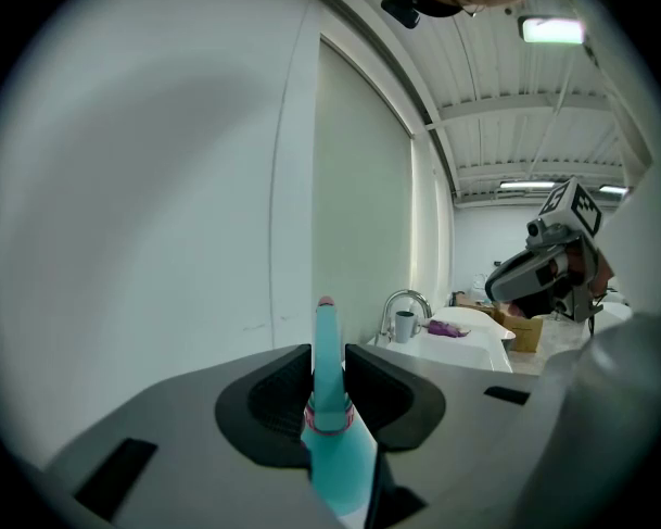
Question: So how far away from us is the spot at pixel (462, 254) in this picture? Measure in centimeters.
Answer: 360 centimeters

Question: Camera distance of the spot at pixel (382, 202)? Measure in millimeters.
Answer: 941 millimeters

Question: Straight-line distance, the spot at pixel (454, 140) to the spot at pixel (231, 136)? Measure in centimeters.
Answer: 323 centimeters

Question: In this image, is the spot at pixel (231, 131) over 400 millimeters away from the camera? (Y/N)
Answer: N

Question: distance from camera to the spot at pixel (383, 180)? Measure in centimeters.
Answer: 96 centimeters

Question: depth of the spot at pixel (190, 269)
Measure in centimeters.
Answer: 18 centimeters

